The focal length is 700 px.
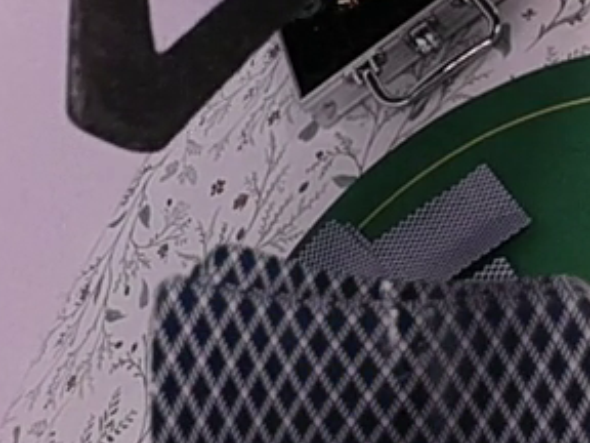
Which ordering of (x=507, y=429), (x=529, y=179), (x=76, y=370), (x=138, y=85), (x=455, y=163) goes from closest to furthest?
(x=507, y=429), (x=138, y=85), (x=529, y=179), (x=455, y=163), (x=76, y=370)

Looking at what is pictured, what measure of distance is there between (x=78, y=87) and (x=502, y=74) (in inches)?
15.14

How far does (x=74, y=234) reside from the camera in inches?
25.66

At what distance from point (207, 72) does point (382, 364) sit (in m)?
0.054

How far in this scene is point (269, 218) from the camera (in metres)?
0.512

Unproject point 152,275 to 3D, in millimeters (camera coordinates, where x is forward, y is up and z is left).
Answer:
(573, -45, 118)

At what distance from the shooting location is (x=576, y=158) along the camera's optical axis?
0.359m

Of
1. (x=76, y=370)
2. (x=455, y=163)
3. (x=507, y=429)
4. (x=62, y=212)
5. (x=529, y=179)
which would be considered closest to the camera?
(x=507, y=429)

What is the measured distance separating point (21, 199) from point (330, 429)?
602 millimetres

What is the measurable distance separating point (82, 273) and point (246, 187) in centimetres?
21.3

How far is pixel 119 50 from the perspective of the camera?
95mm

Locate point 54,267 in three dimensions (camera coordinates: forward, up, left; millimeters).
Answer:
(643, -46, 230)

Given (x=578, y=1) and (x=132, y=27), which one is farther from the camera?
(x=578, y=1)

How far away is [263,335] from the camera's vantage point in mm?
70

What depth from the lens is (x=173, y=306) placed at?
0.071 meters

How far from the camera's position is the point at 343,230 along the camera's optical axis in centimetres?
44.2

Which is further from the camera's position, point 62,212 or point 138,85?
point 62,212

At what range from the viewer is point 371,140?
0.481 meters

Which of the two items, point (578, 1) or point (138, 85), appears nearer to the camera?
point (138, 85)

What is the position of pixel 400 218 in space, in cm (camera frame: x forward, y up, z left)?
(42.3, 0.2, -6.4)

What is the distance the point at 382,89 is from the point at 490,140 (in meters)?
0.117

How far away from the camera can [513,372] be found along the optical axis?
66 millimetres

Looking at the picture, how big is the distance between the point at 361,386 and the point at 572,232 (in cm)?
30.4
